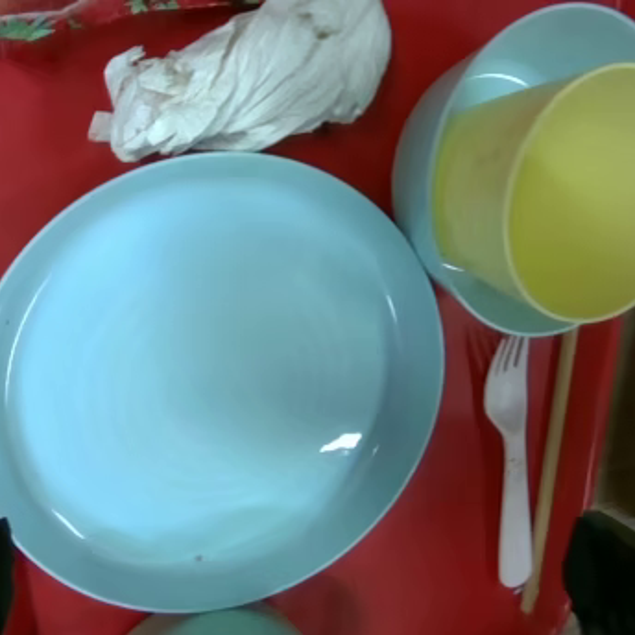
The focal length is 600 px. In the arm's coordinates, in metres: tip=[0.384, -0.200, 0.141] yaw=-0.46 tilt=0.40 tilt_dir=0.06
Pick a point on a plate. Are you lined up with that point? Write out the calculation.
Plate: pixel (203, 381)
Going straight down, the gripper lands at: (156, 329)
Offset right in the picture ≈ 0.017 m
Offset up in the picture ≈ -0.023 m
Picture right, in the arm's axes = (cos(yaw), sin(yaw)) = (cos(-0.46), sin(-0.46)) = (0.896, -0.444)
Picture up, in the arm's axes = (-sin(yaw), cos(yaw)) = (0.444, 0.896)
Move = offset right · picture right + offset up · picture up = 0.017 · (0.896, -0.444) + (-0.023) · (0.444, 0.896) = (0.005, -0.028) m
Goal = tip + move = (0.384, -0.200) + (0.005, -0.028) = (0.389, -0.228) m
Distance to move = √(0.005² + (-0.028)²) = 0.028 m
Lined up (within 0.02 m)? 0.028 ≥ 0.02, so no
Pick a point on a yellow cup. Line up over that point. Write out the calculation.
Yellow cup: pixel (573, 237)
Going straight down, the gripper lands at: (156, 329)
Offset right in the picture ≈ 0.136 m
Offset up in the picture ≈ 0.037 m
Picture right, in the arm's axes = (cos(yaw), sin(yaw)) = (cos(-0.46), sin(-0.46)) = (0.896, -0.444)
Picture up, in the arm's axes = (-sin(yaw), cos(yaw)) = (0.444, 0.896)
Move = offset right · picture right + offset up · picture up = 0.136 · (0.896, -0.444) + 0.037 · (0.444, 0.896) = (0.138, -0.027) m
Goal = tip + move = (0.384, -0.200) + (0.138, -0.027) = (0.522, -0.227) m
Distance to move = √(0.138² + (-0.027)²) = 0.141 m
Lined up before the move (within 0.02 m)? 0.141 ≥ 0.02, so no
